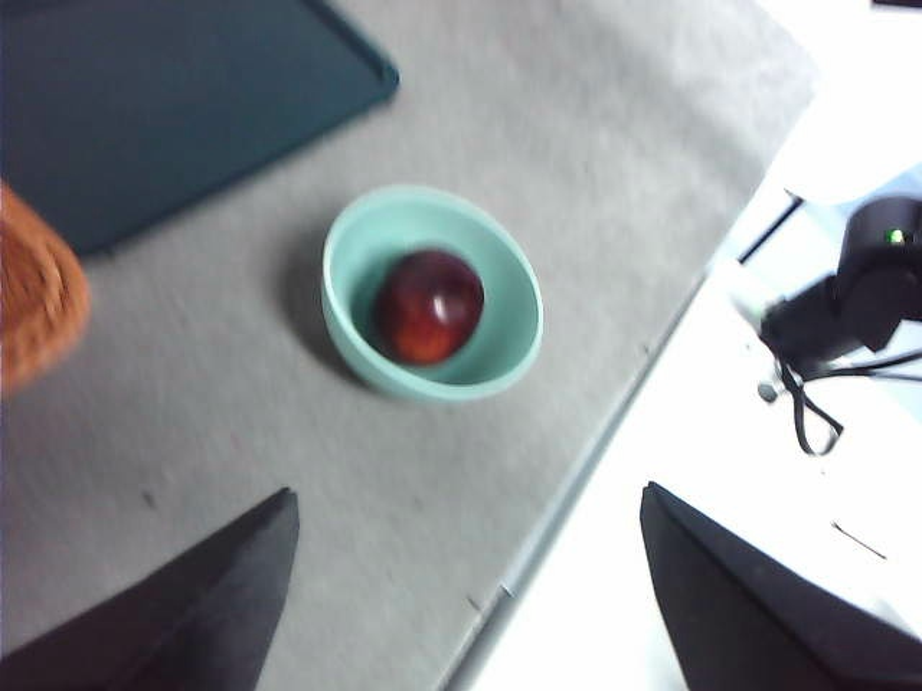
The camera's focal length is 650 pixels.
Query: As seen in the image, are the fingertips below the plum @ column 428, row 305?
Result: Yes.
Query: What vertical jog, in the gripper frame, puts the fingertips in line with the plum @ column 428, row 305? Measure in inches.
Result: The gripper should go 1.0 inches down.
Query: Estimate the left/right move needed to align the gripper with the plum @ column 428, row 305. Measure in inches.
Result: 0.9 inches left.
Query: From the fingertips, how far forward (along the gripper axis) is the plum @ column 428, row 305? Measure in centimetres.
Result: Around 21.4 centimetres to go.
